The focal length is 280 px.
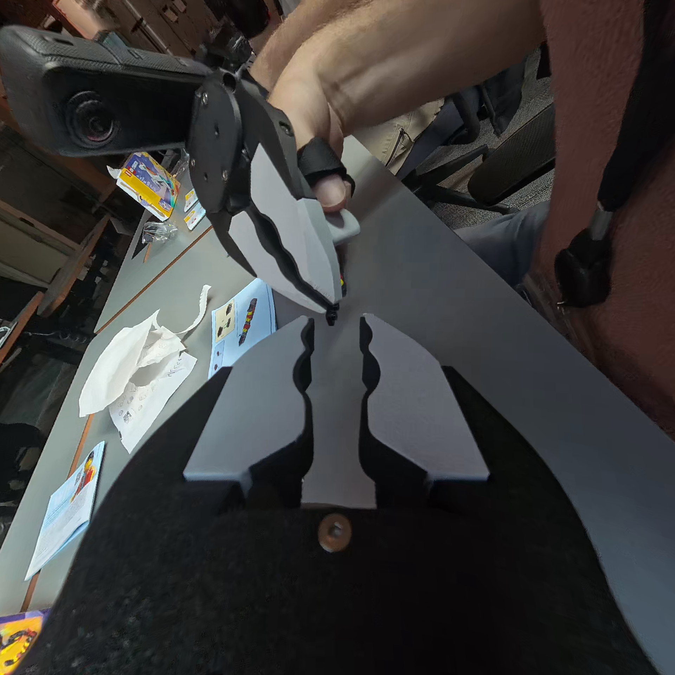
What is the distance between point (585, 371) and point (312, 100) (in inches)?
8.88

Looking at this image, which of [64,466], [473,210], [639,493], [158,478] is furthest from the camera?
[473,210]

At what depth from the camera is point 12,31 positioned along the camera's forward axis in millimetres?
111

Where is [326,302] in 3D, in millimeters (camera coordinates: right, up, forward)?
(-6, 20, 162)

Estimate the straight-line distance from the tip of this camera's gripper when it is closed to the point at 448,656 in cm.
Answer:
11.9

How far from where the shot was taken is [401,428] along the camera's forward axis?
7.3 cm

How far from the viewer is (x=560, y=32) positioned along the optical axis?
129mm

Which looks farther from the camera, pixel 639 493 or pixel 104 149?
pixel 104 149

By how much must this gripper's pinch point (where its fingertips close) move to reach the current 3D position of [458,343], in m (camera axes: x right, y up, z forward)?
(0.078, -0.013, 0.039)

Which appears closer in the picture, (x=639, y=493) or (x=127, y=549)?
(x=127, y=549)

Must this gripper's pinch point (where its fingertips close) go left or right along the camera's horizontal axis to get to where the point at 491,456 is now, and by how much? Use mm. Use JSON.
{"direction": "right", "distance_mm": 36}

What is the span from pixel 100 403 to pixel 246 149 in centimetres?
35.2

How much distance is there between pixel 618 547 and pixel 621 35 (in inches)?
7.53

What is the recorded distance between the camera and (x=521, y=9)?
18.7cm

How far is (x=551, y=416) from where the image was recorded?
0.139m

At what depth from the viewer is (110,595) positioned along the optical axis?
1.67 inches

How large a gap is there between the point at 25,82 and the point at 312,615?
0.203 meters

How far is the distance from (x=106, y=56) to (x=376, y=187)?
0.786 ft

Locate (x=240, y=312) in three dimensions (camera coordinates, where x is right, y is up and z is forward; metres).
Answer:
(-0.121, 0.032, 0.356)

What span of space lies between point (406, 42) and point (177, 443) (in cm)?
27.7

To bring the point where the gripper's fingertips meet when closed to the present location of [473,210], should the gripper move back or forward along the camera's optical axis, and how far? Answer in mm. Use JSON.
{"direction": "forward", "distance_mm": 1009}

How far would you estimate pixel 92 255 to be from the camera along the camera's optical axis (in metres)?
2.362

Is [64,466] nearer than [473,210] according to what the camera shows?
Yes

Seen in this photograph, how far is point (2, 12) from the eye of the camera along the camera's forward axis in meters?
3.847

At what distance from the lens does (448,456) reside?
0.066 metres

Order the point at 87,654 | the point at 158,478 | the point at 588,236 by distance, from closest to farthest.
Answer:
the point at 87,654, the point at 158,478, the point at 588,236

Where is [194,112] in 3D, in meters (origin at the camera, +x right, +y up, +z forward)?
(-0.089, 0.140, 0.176)
